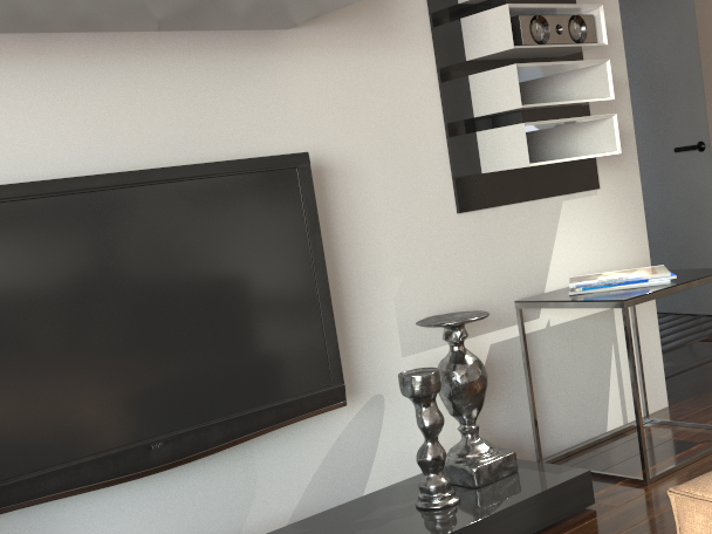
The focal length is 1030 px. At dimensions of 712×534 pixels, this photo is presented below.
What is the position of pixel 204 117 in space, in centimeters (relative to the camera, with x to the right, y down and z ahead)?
(-39, -39, 274)

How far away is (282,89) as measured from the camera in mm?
2886

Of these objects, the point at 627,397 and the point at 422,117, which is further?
the point at 627,397

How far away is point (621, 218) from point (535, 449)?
958 millimetres

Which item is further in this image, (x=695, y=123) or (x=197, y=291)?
(x=695, y=123)

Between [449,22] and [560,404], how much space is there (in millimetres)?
1340

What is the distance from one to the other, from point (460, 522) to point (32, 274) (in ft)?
3.95

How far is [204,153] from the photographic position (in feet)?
8.97

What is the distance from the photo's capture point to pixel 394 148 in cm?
312

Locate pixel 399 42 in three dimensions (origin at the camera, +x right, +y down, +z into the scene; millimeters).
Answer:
(136, -681, 3143)

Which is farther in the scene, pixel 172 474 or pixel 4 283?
pixel 172 474

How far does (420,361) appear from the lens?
10.3ft

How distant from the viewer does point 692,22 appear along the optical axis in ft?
18.2

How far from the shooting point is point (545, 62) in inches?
126

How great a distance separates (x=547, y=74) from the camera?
3.54 meters

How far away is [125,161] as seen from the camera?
102 inches

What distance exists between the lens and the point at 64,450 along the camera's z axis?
7.70 feet

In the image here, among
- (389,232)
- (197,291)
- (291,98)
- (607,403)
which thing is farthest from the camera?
(607,403)

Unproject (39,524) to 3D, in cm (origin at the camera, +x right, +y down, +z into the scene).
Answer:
(-73, 60, 244)

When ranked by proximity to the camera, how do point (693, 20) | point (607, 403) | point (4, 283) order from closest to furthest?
point (4, 283) < point (607, 403) < point (693, 20)

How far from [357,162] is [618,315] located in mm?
1280

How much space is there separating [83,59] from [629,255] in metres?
2.12

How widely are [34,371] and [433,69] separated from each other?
5.12 ft
